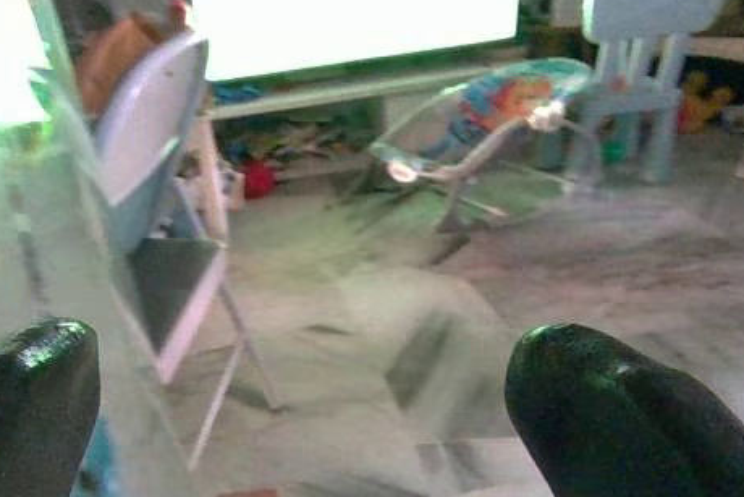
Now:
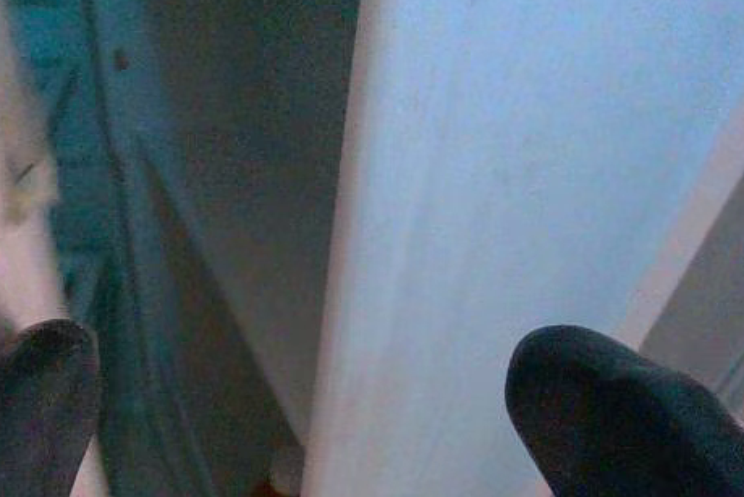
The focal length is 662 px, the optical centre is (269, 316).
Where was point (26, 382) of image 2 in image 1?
on the gripper
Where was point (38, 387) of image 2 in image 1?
on the gripper
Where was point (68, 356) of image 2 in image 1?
on the gripper
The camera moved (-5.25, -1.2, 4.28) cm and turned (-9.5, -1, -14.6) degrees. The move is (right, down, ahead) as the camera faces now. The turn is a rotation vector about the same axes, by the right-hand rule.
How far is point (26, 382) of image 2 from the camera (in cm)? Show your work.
Match in image 1: it moves with the camera, so can't triangulate
Depth ≈ 7.7 cm
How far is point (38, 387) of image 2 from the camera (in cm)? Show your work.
Match in image 1: it moves with the camera, so can't triangulate
Depth ≈ 7.8 cm
